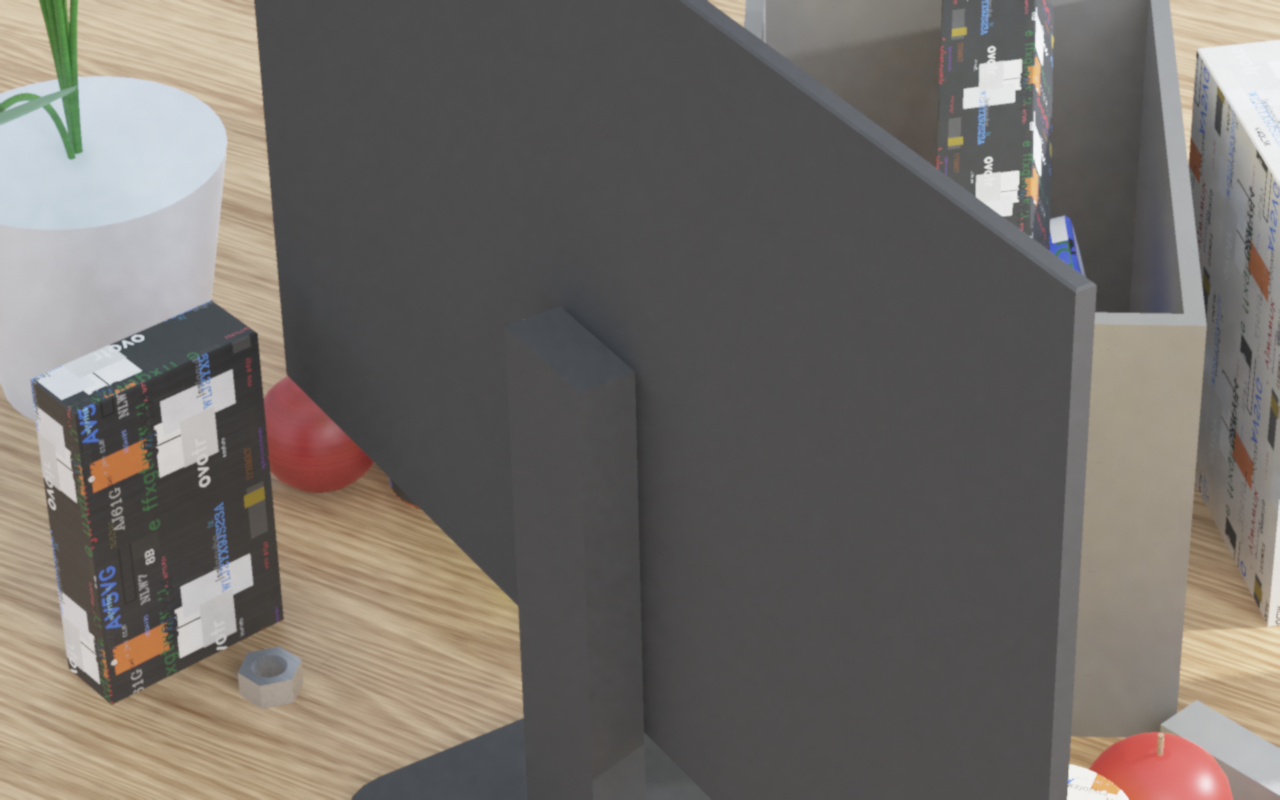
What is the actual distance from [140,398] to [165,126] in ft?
0.895

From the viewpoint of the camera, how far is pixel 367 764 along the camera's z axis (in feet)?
5.586

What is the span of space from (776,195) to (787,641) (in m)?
0.190

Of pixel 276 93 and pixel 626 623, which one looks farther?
pixel 276 93

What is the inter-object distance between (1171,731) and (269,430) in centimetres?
46.1

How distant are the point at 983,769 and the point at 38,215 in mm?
692

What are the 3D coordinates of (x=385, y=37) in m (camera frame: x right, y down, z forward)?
(-0.103, -0.147, 1.559)

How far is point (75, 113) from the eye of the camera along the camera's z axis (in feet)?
6.141

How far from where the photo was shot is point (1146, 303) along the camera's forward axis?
5.928ft

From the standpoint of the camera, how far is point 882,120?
187.1 centimetres

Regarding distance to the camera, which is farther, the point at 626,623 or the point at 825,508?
the point at 626,623

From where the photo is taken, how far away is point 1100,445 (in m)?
1.619

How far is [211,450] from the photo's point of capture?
171.1cm

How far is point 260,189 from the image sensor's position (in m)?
2.109

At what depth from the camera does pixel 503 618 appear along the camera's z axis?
1.788 metres

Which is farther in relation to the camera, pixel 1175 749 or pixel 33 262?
pixel 33 262

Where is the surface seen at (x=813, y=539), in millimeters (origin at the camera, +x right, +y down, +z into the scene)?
(62, 50, 1376)
